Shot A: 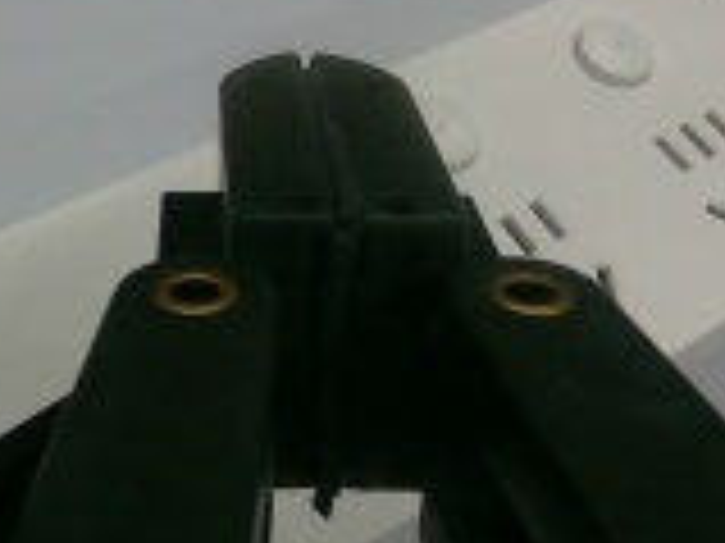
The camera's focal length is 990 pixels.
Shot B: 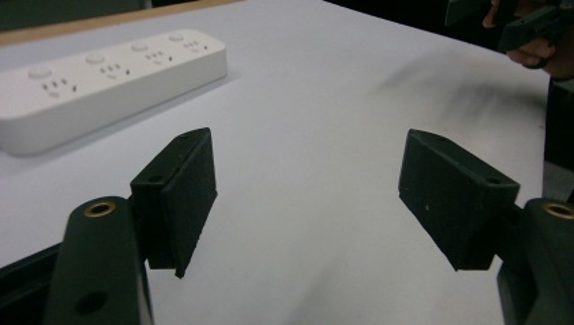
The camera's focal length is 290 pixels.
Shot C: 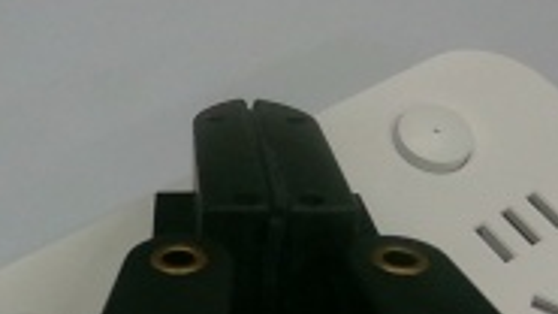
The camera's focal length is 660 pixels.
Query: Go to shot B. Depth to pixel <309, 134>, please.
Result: ~0.262 m
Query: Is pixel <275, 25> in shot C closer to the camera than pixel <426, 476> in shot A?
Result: Nope
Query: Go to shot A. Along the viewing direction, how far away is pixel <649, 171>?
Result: ~0.180 m
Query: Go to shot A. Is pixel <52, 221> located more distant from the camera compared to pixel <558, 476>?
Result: Yep
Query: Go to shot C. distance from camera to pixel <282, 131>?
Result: ~0.098 m
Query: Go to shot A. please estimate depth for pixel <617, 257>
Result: ~0.170 m
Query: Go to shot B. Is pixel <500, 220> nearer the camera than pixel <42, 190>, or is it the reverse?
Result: Pixel <500, 220>
